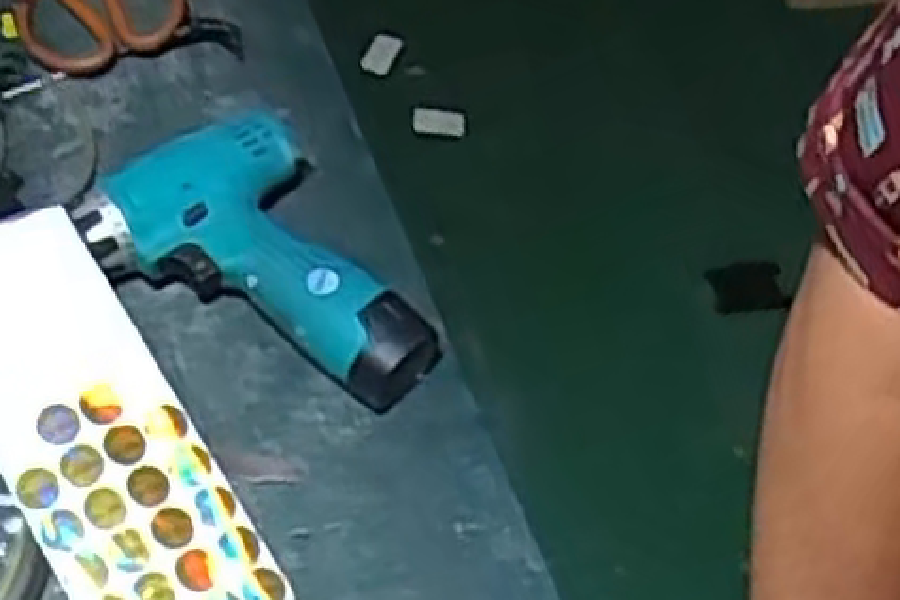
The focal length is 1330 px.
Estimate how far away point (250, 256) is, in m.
0.705
